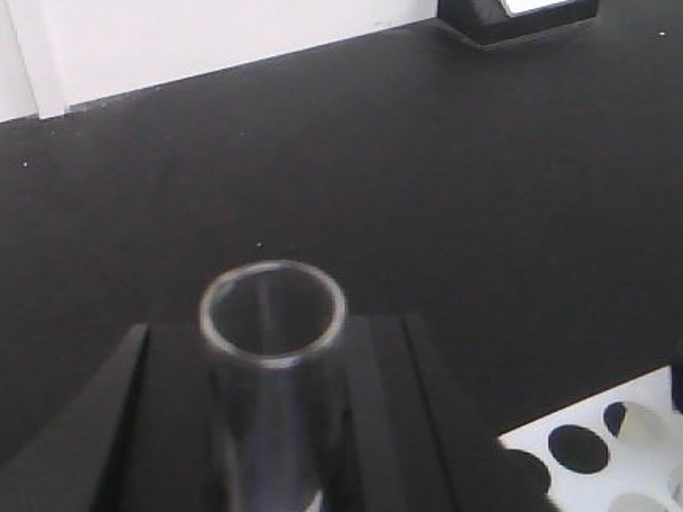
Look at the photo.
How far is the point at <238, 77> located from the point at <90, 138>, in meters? 0.167 m
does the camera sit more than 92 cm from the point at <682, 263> No
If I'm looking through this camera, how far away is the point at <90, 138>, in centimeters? 68.6 cm
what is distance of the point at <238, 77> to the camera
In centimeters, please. 76.7 cm
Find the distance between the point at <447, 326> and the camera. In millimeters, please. 512 mm
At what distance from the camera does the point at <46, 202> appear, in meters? 0.614 m
